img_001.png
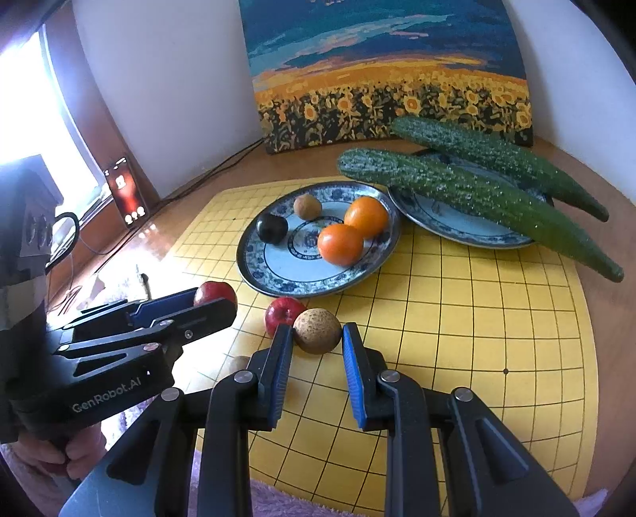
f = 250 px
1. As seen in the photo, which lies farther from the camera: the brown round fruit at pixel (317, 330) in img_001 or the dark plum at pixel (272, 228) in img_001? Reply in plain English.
It's the dark plum.
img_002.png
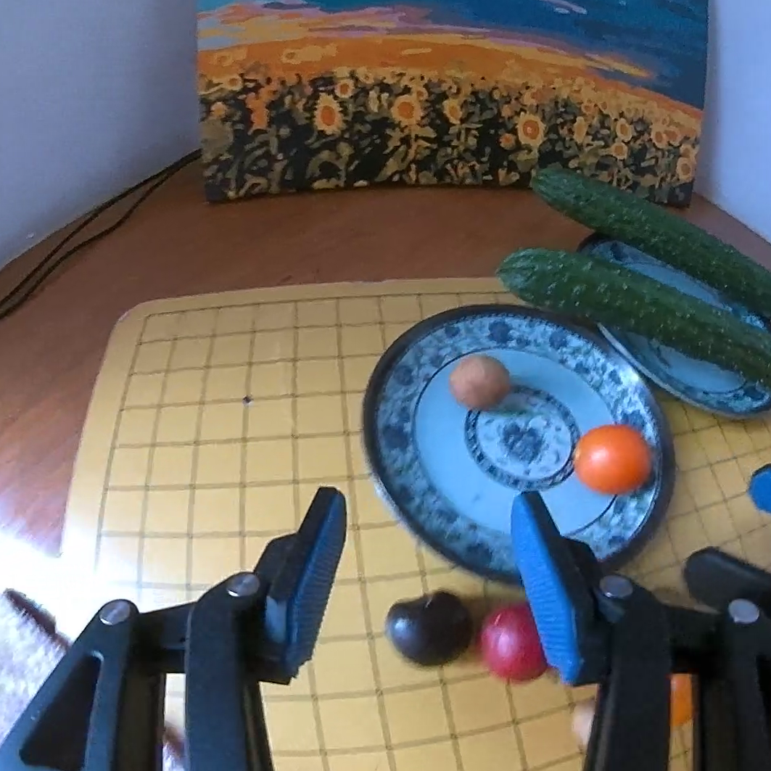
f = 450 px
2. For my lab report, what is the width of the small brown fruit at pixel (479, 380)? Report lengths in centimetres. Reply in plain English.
It's about 2.6 centimetres across.
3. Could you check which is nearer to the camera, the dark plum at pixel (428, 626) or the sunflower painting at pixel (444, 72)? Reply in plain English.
Closer: the dark plum
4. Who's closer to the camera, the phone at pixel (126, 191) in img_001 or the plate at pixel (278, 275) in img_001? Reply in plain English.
The plate, it seems.
